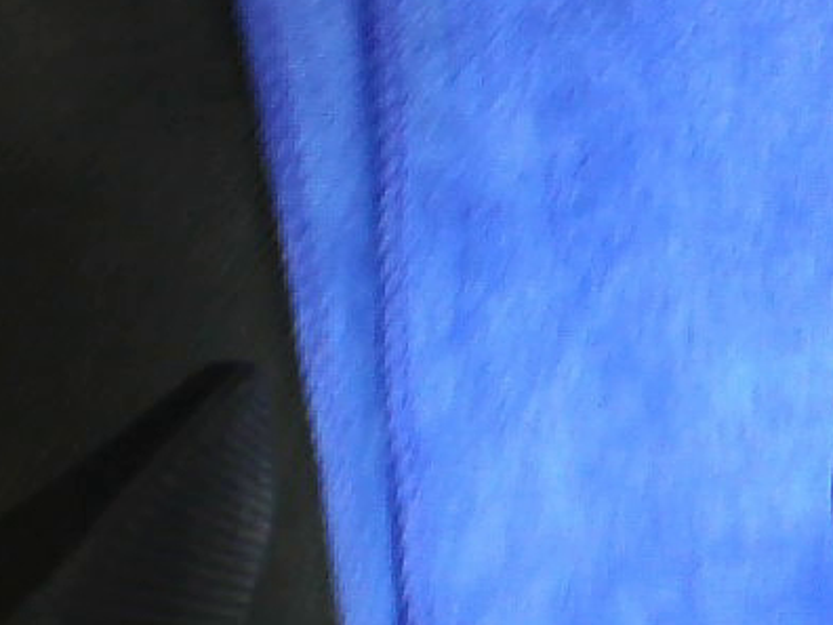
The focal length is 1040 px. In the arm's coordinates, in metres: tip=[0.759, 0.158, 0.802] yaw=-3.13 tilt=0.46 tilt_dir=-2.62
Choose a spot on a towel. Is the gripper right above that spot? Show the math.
Towel: at (726, 165)
Where the gripper would land: (393, 290)
Error right in the image: about 0.067 m
Error up in the image: about 0.019 m
Image right, in the arm's axes = (cos(yaw), sin(yaw)) = (cos(-3.13), sin(-3.13)) = (-1.000, -0.012)
Image up, in the arm's axes = (-sin(yaw), cos(yaw)) = (0.012, -1.000)
Move = error right * image right + error up * image up = 0.067 * (-1.000, -0.012) + 0.019 * (0.012, -1.000) = (-0.067, -0.020) m
Goal = tip + move = (0.759, 0.158) + (-0.067, -0.020) = (0.692, 0.138) m
Distance to move = sqrt((-0.067)^2 + (-0.020)^2) = 0.070 m
Lined up (within 0.02 m)? 0.070 >= 0.02, so no
